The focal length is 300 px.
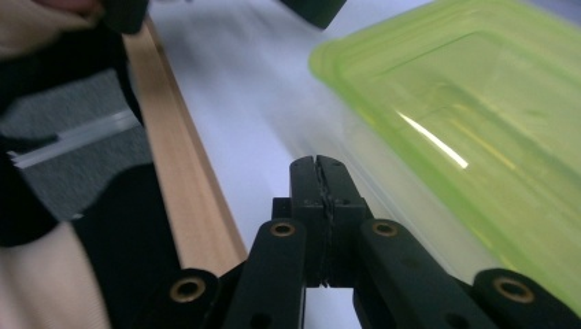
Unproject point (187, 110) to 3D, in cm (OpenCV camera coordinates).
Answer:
(-6.7, -3.5, 19.4)

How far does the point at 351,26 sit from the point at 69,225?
0.280m

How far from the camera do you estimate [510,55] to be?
0.636 ft

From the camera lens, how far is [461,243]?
0.115m

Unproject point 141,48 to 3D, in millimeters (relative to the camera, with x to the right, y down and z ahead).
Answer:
(-127, -99, 255)

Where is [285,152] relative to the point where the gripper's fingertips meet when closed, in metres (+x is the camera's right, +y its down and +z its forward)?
(-0.011, -0.013, 0.055)

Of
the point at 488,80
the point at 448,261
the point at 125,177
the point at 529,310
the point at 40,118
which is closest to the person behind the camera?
the point at 529,310

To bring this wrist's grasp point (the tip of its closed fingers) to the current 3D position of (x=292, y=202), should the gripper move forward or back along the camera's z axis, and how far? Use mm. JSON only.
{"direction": "back", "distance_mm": 33}

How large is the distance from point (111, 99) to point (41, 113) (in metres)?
0.261

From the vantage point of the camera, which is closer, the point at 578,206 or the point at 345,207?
the point at 345,207

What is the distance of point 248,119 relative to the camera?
182 mm

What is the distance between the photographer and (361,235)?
68 mm

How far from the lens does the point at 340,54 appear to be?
19.8 centimetres

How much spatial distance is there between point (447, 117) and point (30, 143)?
1268 mm

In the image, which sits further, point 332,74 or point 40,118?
point 40,118

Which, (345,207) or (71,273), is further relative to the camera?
(71,273)

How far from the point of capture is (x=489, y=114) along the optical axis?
6.63 inches

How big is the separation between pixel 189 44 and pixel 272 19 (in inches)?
2.68

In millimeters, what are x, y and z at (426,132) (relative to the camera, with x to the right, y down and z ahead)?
(76, -18, 166)

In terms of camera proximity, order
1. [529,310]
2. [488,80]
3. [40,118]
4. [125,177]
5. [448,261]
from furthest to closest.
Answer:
[40,118], [125,177], [488,80], [448,261], [529,310]

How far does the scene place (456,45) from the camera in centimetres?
20.2

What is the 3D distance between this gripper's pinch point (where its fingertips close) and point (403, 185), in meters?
0.055

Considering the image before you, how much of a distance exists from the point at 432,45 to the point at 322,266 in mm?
188

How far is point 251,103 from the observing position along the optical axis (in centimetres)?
19.0

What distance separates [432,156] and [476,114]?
0.141 ft

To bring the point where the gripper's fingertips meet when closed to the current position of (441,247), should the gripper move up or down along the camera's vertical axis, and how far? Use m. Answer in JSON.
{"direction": "down", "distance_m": 0.026}

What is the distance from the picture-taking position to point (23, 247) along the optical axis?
24.7cm
